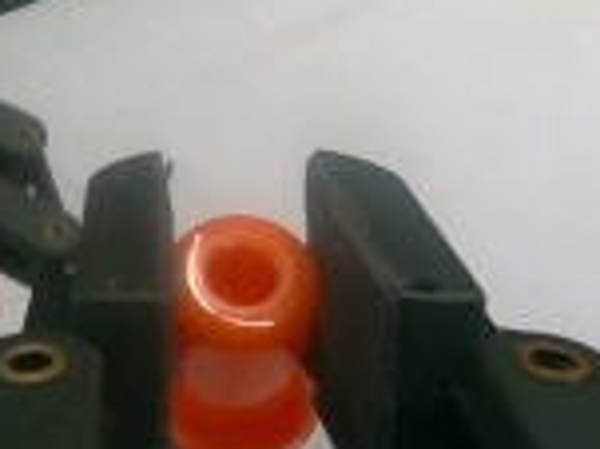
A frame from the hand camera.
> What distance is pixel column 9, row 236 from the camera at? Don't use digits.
Sixteen centimetres
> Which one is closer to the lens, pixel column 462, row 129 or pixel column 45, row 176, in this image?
Pixel column 45, row 176
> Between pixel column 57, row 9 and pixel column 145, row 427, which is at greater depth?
Pixel column 57, row 9
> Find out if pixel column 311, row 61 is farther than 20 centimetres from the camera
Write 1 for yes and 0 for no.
1
